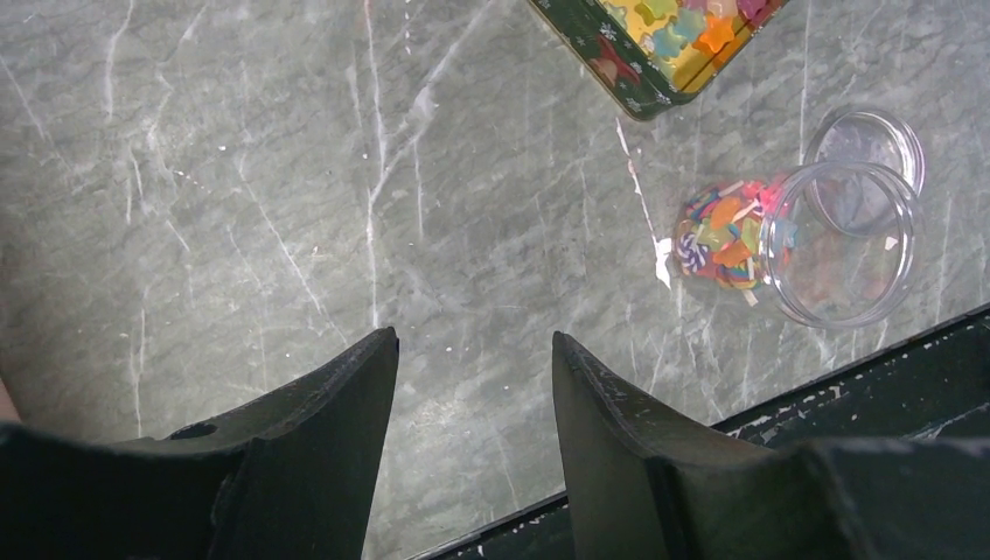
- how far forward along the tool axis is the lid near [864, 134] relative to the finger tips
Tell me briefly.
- The lid near [864, 134]: 0.222 metres.
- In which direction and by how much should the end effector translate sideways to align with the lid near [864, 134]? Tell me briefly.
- Probably 0.263 metres to the right.
